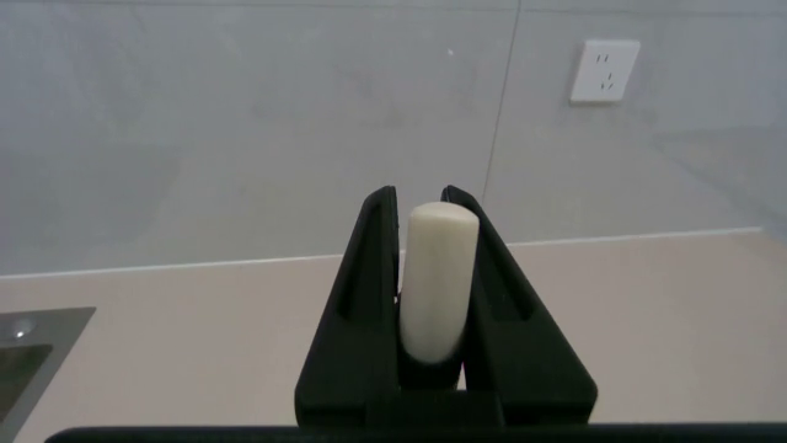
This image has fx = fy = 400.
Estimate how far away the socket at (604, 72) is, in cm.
53.1
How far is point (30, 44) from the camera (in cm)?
46.0
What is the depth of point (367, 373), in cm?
6.6
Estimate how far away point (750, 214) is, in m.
0.764
